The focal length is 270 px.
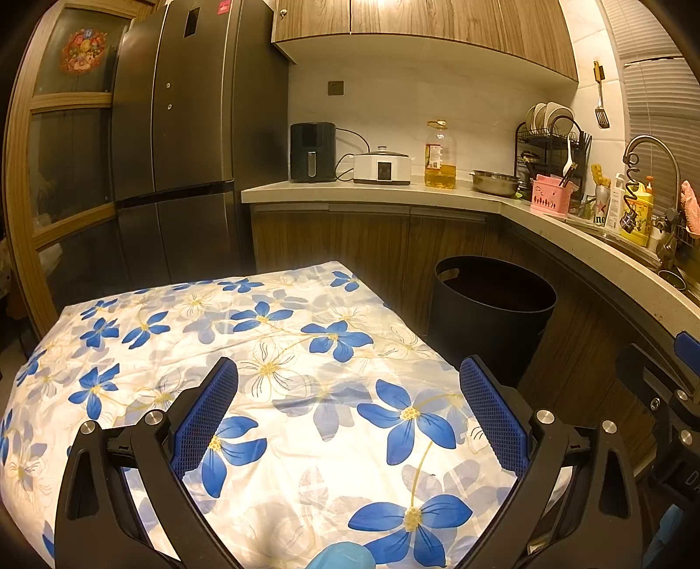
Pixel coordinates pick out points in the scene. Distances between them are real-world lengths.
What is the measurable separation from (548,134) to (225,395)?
1430mm

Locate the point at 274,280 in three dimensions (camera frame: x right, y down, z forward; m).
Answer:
(-0.163, -0.013, 0.581)

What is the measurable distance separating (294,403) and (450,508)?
0.191 metres

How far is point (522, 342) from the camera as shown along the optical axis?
1.067 ft

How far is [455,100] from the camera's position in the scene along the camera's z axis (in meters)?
1.141

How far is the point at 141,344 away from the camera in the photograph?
32.1cm

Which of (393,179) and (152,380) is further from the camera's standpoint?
(393,179)

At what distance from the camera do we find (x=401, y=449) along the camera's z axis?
0.220m

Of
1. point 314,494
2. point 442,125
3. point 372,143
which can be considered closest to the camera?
point 314,494

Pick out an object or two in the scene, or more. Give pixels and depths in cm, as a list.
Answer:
- tall grey fridge (175, 145): 75.3 cm
- table (271, 350): 33.8 cm

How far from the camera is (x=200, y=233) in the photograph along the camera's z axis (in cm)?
90.1

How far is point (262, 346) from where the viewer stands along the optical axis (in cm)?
34.3

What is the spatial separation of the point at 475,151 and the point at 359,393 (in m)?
1.470

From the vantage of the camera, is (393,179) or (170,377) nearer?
(170,377)

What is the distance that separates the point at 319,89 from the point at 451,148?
790 mm

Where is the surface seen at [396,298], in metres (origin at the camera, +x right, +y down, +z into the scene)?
(0.190, 0.048, 1.068)

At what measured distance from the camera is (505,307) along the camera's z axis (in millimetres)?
492

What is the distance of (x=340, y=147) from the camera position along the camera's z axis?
4.342 feet
